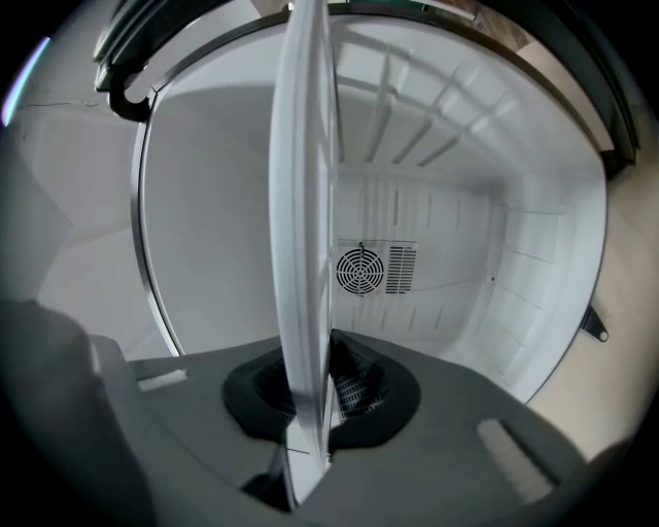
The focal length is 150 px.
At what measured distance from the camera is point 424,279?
0.866 feet

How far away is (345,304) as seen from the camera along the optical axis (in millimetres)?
288

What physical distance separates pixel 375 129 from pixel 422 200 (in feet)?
0.509

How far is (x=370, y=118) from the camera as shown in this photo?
0.116 meters

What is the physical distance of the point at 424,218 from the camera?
238 millimetres

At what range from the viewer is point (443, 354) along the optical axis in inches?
11.49

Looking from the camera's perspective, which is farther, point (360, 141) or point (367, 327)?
point (367, 327)

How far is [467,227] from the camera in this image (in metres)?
0.230

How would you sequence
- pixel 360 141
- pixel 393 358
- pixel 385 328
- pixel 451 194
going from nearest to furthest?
1. pixel 393 358
2. pixel 360 141
3. pixel 451 194
4. pixel 385 328

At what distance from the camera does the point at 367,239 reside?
25.7cm

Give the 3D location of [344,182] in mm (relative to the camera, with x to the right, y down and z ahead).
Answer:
(25, -127, 236)

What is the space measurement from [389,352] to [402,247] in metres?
0.216

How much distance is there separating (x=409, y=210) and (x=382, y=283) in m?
0.136

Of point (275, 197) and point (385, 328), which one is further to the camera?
point (385, 328)

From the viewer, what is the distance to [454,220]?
23.1 cm

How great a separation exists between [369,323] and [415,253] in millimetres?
163

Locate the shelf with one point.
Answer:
(304, 237)

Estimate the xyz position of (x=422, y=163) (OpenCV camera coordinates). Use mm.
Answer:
(130, -136, 176)
